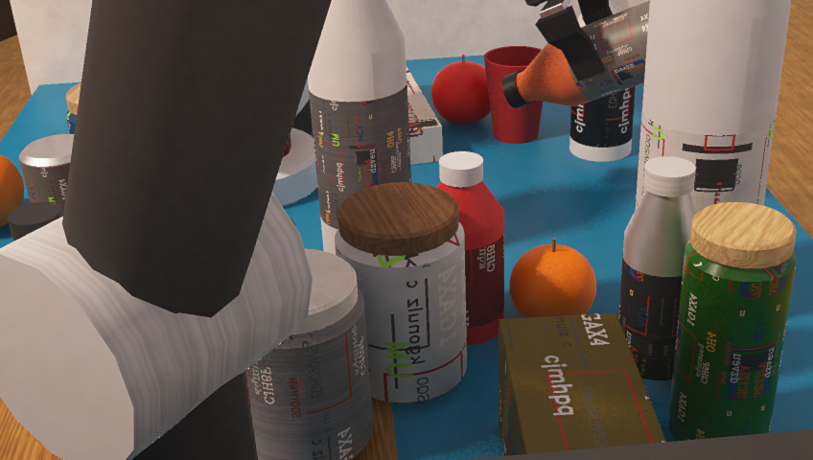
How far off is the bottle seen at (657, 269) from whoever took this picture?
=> about 63.3 cm
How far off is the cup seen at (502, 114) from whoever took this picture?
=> about 104.0 cm
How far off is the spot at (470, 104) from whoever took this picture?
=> about 106.9 cm
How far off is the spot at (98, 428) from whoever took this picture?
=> about 40.1 cm
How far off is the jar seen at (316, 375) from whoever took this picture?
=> about 58.8 cm
